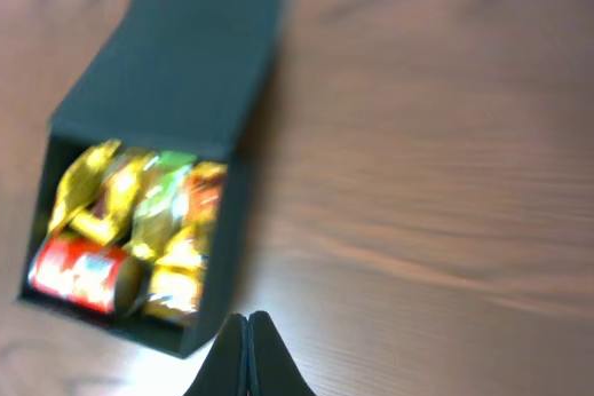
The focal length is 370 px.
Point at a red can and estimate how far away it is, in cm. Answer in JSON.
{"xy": [84, 272], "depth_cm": 36.0}
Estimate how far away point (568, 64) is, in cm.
31.5
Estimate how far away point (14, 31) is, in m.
0.50
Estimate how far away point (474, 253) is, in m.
0.33
